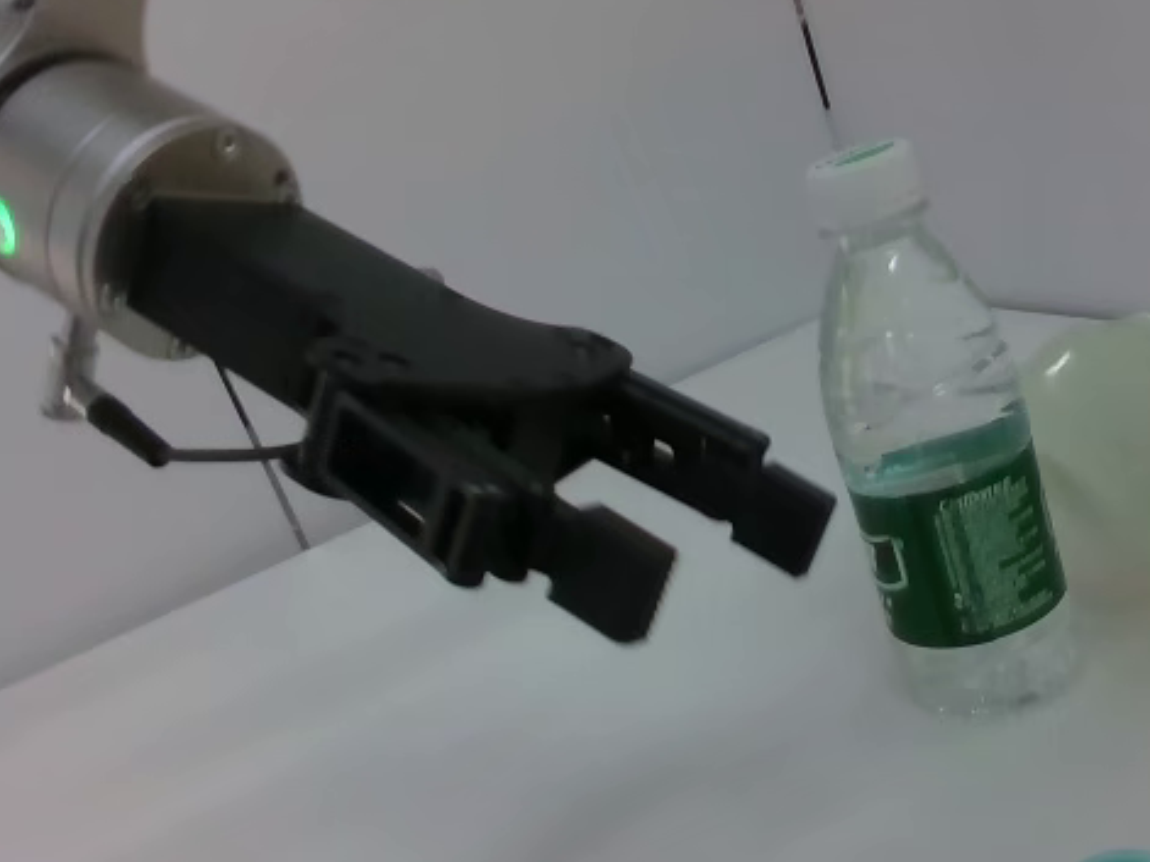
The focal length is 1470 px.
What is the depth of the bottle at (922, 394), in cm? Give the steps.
True size ≈ 17.9 cm
Edge pixels: (864, 146), (997, 712)
Size in the image = √((997 − 864)² + (712 − 146)²) = 581 px
Depth = focal length × true size / size in the image = 1470 × 17.9 / 581 = 45.3 cm
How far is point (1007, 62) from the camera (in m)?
0.779
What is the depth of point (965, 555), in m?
0.444
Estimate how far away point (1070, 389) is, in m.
0.606
